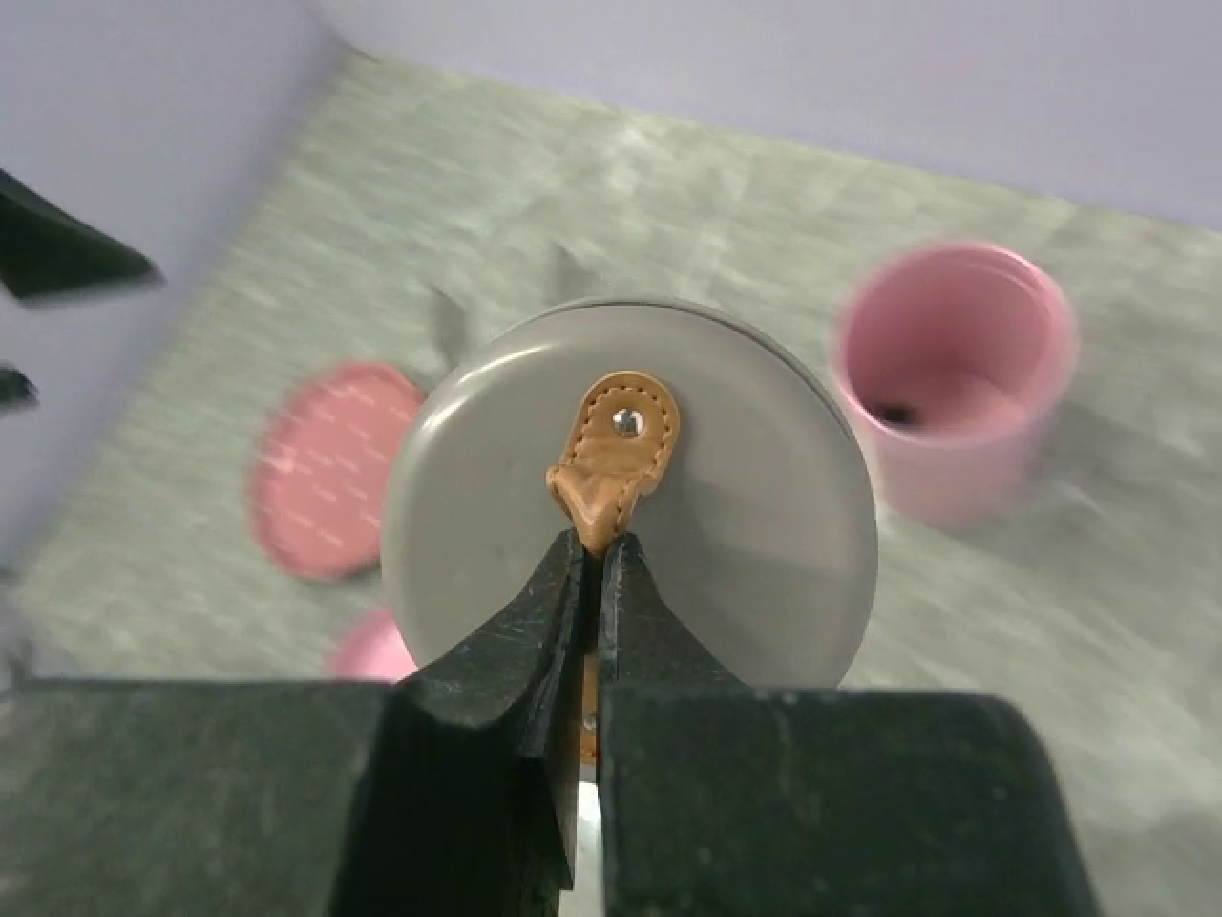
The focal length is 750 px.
1. How long would a straight line from the shallow grey lid near (x=757, y=533) to the brown strap near (x=625, y=428) be? Reply in plain English.
The actual distance between the shallow grey lid near (x=757, y=533) and the brown strap near (x=625, y=428) is close to 3.4 centimeters.
2. Whats the length of the brown strap near (x=625, y=428)
Reply in plain English.
Taking its longest dimension, the brown strap near (x=625, y=428) measures about 3.2 centimeters.
3. Width across the brown strap near (x=625, y=428), please. Reply in plain English.
The brown strap near (x=625, y=428) is approximately 1.9 centimeters in width.
4. I want to know how far the brown strap near (x=625, y=428) is from the camera. Reply in plain English.
The picture puts the brown strap near (x=625, y=428) at a depth of 14.3 centimeters.
